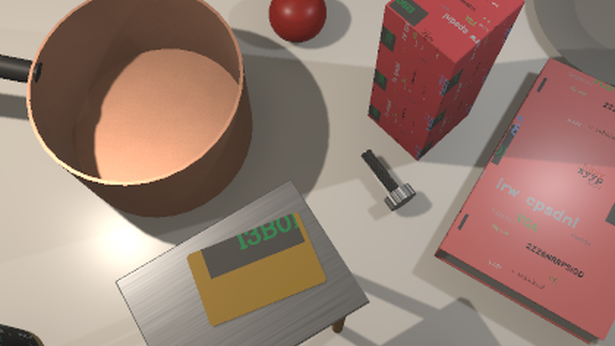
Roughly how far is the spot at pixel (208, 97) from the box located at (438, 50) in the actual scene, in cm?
28.9 cm.
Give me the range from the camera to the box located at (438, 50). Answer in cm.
49.4 cm.
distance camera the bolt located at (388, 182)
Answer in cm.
65.3 cm.
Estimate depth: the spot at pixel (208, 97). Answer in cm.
70.3 cm.
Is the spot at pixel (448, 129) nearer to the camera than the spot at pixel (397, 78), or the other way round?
The spot at pixel (397, 78).
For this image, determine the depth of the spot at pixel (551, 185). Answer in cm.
63.3 cm.
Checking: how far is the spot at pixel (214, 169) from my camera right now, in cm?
60.9 cm.
